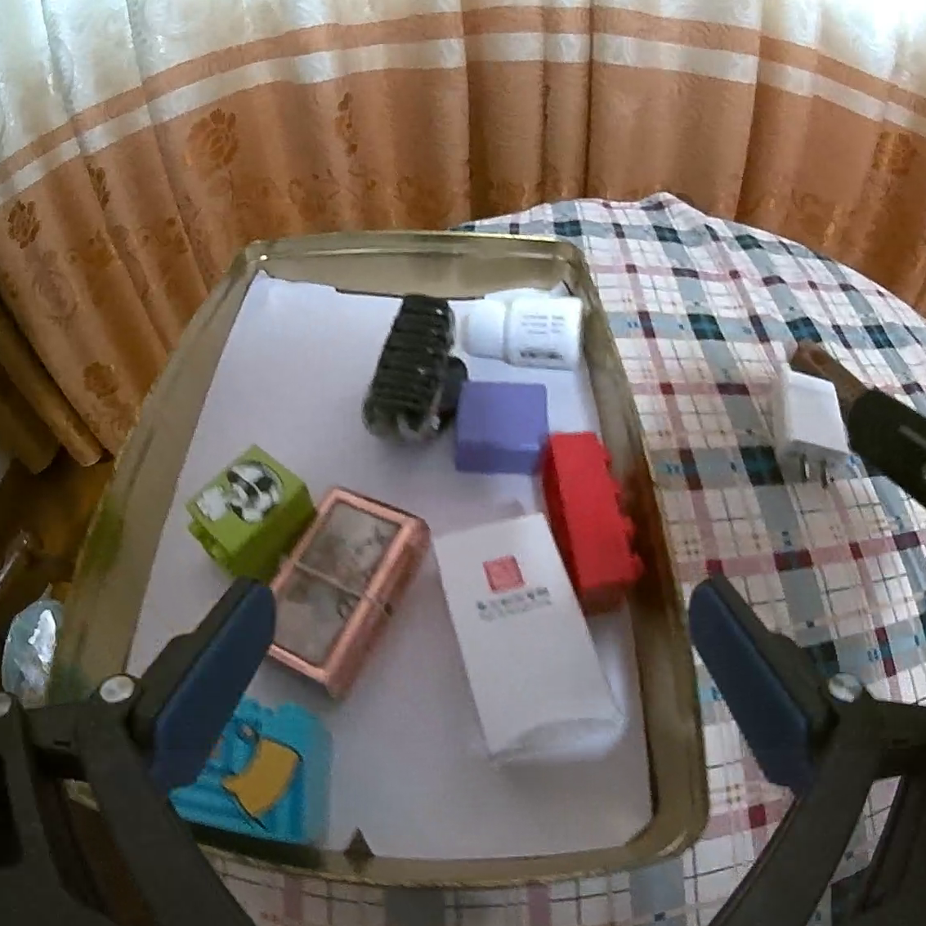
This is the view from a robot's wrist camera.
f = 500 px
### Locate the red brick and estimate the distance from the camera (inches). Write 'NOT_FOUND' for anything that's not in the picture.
(x=589, y=523), 6.4 in

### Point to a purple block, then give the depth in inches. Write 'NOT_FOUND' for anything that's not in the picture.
(x=499, y=425), 8.1 in

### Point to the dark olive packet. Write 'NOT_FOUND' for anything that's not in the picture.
NOT_FOUND

